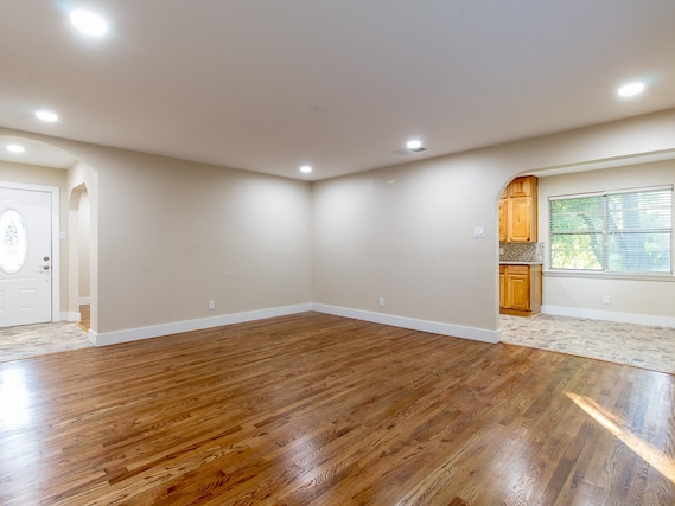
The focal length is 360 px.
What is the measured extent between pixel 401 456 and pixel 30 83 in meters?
3.79

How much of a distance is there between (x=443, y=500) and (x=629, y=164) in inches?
243

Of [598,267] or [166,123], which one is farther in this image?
[598,267]

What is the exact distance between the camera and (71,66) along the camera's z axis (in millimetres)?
2610

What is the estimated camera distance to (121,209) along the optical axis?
475 centimetres

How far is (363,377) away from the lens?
11.0 ft

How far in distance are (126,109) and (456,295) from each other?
14.1ft

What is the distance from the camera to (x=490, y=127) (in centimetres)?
377

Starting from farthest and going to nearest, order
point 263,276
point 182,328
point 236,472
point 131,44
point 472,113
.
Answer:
1. point 263,276
2. point 182,328
3. point 472,113
4. point 131,44
5. point 236,472

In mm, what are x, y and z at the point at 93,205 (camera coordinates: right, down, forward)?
(-3079, -599, 4671)

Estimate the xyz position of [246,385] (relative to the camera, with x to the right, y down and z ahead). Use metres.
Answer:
(-0.80, 1.16, 3.19)

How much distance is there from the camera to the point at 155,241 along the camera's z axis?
5.04 m

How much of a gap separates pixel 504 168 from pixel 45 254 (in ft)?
23.0

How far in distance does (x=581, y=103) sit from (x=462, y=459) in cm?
307

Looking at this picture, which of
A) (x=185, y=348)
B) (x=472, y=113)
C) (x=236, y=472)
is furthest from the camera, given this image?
(x=185, y=348)

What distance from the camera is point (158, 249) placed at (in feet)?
16.6

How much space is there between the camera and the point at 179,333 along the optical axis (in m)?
5.17

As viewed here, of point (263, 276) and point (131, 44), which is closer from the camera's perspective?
point (131, 44)

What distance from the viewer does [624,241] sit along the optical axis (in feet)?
18.8

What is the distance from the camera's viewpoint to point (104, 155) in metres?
4.59

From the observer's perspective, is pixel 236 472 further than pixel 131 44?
No

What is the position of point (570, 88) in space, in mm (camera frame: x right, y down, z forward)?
(1863, -1320, 2840)

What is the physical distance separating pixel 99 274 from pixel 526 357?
201 inches
